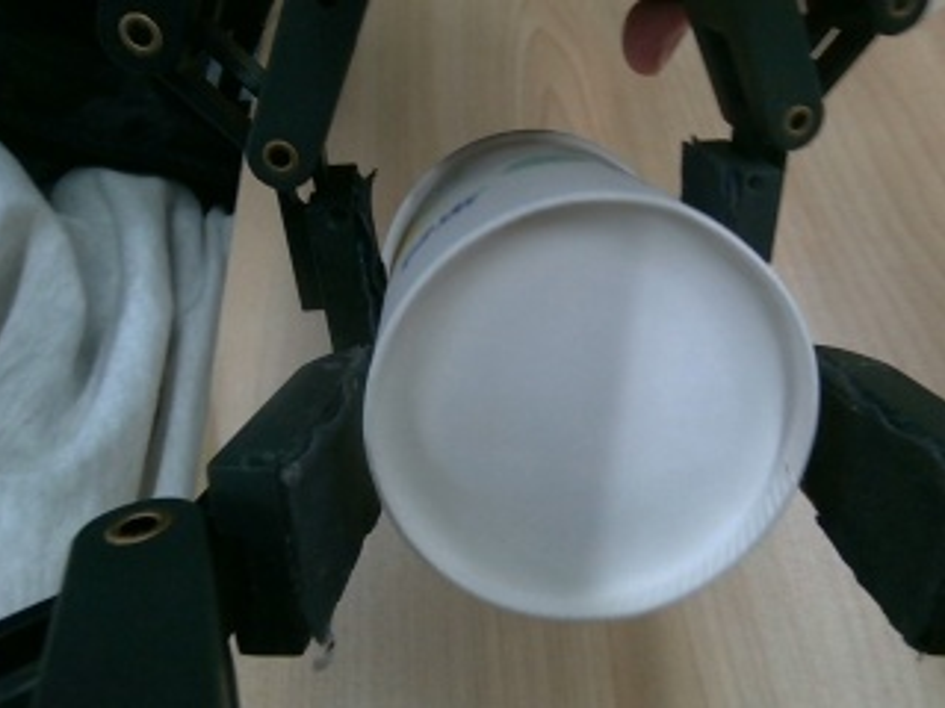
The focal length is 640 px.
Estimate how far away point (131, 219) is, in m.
0.247
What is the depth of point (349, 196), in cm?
10.2
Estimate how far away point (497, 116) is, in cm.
24.9
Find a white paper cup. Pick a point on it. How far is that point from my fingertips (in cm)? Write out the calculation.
Where the fingertips would meet: at (586, 402), depth ≈ 11.2 cm
White paper cup: at (592, 399), depth ≈ 7.6 cm
Forward = object depth − fingertip depth = 7.6 − 11.2 = -3.6 cm
Right of the fingertips ≈ -0.2 cm
Down from the fingertips ≈ -0.3 cm
Distance = √(forward² + right² + down²) = √((-3.6)² + (-0.2)² + (-0.3)²) = 3.6 cm
